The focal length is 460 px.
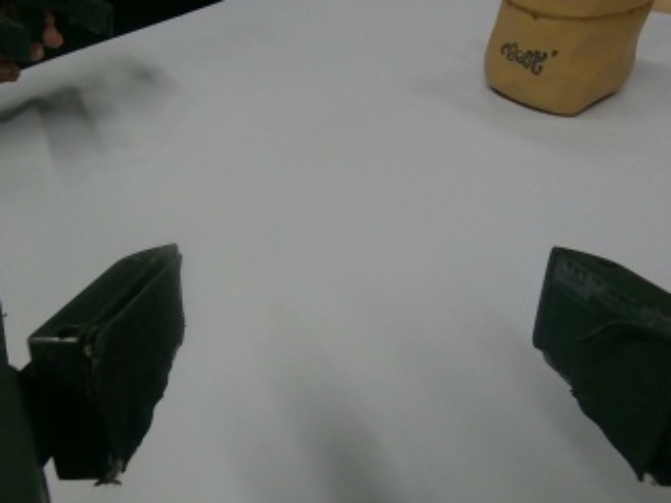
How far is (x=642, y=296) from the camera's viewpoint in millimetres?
75

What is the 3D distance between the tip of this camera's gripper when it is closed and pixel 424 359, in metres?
0.083

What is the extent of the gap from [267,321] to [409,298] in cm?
6.5

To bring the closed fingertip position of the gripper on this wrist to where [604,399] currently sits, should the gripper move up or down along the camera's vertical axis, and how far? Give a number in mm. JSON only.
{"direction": "down", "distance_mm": 17}

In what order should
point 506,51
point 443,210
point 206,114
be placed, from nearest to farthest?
point 443,210 → point 506,51 → point 206,114

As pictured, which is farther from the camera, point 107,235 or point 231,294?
point 107,235

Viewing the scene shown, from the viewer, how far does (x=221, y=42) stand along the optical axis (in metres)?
0.463

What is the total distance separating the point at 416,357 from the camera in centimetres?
18.3

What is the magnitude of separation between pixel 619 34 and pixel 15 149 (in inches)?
17.09

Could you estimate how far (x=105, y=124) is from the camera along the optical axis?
0.370m

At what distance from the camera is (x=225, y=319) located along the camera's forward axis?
0.209m

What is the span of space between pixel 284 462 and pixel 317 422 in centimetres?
1.8

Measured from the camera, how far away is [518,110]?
0.297 m

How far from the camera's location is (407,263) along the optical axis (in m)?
0.218

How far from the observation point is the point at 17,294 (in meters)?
0.240

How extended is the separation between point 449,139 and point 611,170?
0.089 m

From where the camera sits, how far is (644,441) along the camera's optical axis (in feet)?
0.235

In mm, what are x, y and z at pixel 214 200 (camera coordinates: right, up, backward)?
(-74, 31, -275)

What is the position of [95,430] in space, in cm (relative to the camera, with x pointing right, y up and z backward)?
(-3.5, -2.6, -6.5)

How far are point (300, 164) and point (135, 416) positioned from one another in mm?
232

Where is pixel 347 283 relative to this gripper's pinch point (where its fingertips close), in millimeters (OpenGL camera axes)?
(2, -7, -102)

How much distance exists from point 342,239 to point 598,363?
16.2 centimetres

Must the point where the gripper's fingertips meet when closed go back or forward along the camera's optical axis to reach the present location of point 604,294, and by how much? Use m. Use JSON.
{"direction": "back", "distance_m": 0.033}

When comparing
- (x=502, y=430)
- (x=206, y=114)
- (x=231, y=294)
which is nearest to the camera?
(x=502, y=430)

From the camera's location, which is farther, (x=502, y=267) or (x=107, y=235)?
(x=107, y=235)

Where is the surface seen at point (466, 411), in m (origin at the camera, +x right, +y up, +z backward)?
(0.047, -0.057, -0.165)

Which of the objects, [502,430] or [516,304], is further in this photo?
[516,304]
